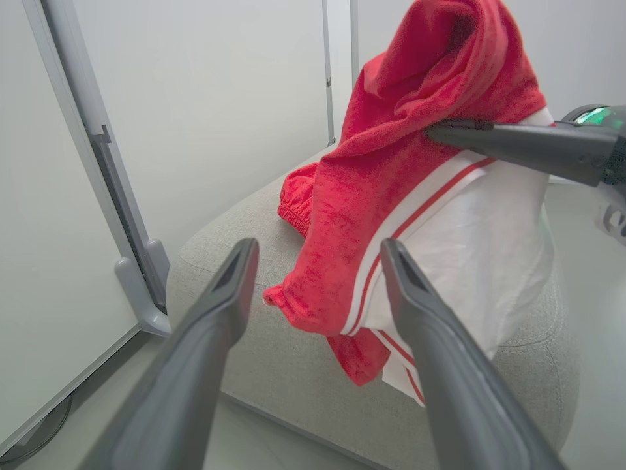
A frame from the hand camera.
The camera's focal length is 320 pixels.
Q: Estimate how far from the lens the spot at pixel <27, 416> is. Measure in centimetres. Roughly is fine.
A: About 56 centimetres
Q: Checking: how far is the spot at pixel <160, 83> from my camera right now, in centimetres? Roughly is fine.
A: About 70 centimetres
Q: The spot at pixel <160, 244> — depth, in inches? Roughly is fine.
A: About 30 inches
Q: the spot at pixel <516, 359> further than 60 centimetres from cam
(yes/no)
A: No
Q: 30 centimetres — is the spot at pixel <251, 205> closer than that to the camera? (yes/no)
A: No
